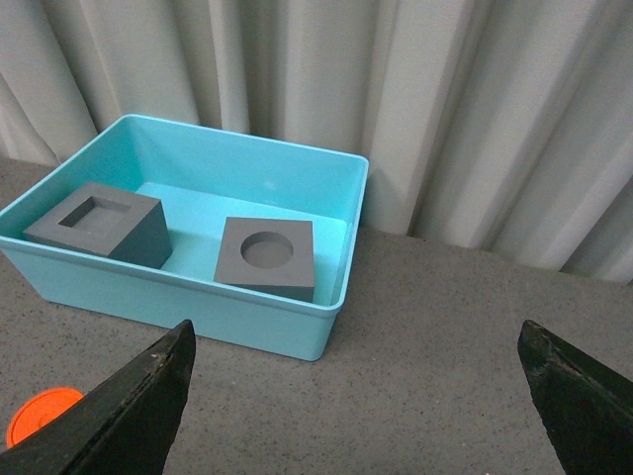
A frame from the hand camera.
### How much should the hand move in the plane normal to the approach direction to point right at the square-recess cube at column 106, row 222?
left by 22.4 centimetres, then down by 11.3 centimetres

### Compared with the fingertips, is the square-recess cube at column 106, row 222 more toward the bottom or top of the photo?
top

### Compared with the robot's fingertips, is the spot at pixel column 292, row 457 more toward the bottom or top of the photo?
bottom

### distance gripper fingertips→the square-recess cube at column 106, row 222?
roughly 37.5 centimetres

